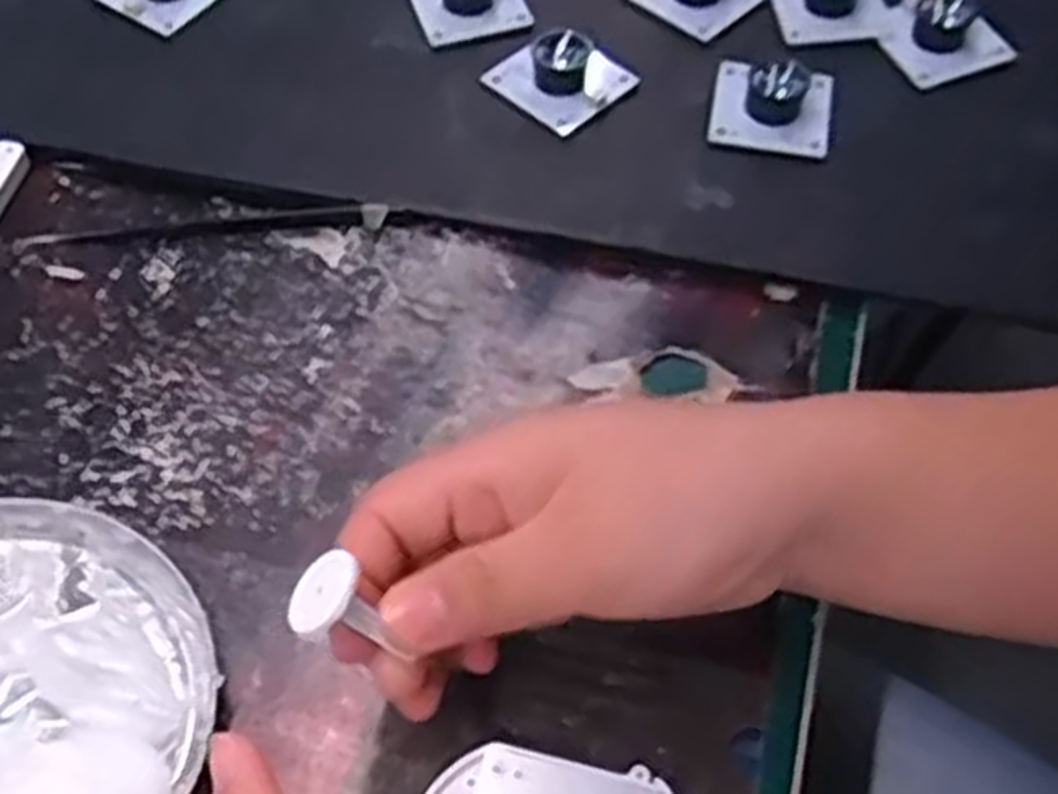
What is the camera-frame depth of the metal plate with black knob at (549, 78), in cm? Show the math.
Edge pixels: (480, 79), (639, 81)
Physical size parallel to the image plane ≈ 5.9 cm
Size in pixels = √((639 - 480)² + (81 - 79)²) = 159 px
Focal length ≈ 1170 px
Depth = focal length · physical size / size in pixels = 1170 · 5.9 / 159 = 43.4 cm
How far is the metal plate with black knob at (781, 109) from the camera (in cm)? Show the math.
Edge pixels: (709, 110), (832, 110)
Physical size parallel to the image plane ≈ 4.4 cm
Size in pixels = 832 - 709 = 123 px
Depth = focal length · physical size / size in pixels = 1170 · 4.4 / 123 = 41.9 cm
